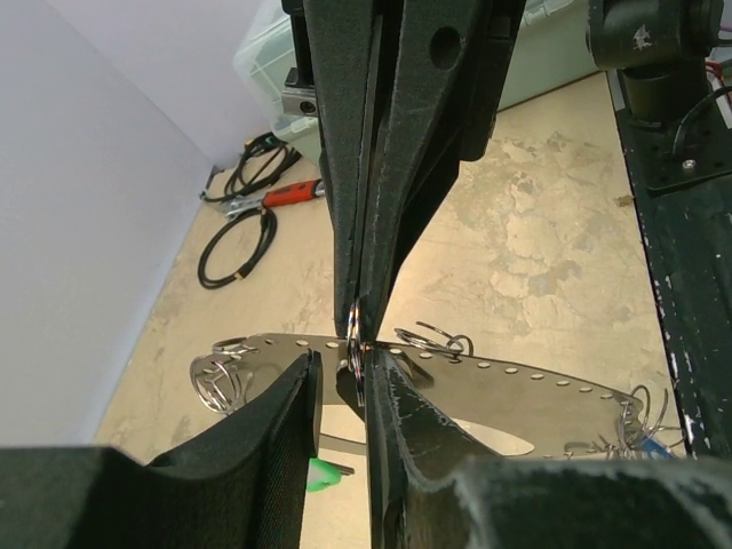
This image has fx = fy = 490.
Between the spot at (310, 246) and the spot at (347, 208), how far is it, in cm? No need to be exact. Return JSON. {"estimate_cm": 54}
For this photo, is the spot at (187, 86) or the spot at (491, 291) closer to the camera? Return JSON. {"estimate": "spot at (491, 291)"}
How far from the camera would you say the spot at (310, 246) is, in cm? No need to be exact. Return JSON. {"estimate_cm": 66}
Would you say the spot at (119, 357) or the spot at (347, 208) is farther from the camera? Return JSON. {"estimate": "spot at (119, 357)"}
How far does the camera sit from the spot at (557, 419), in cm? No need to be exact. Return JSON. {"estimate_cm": 17}
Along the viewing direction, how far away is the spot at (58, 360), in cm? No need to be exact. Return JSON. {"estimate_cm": 70}
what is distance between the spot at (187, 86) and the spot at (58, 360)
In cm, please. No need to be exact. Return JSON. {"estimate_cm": 51}
